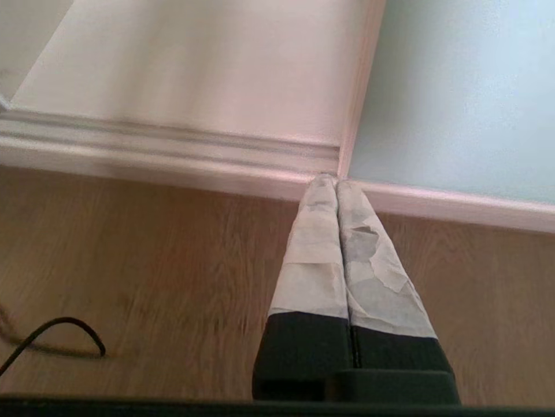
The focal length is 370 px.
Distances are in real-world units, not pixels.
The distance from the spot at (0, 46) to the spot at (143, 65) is two hundred sixty-eight millimetres.
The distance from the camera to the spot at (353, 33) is eight hundred sixty-four millimetres.
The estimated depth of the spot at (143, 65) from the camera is eight hundred forty-seven millimetres.
